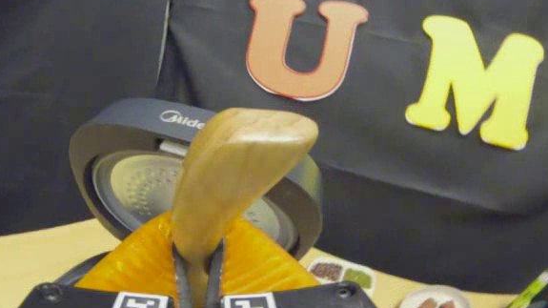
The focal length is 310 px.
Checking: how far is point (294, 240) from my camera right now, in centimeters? Approximately 25 cm.
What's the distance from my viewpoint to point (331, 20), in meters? It's about 0.69 m away.
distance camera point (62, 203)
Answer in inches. It's roughly 43 in from the lens.
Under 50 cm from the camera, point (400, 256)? No.
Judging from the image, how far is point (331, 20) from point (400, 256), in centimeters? Roughly 73 cm in a straight line.
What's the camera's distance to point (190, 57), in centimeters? About 81 cm.
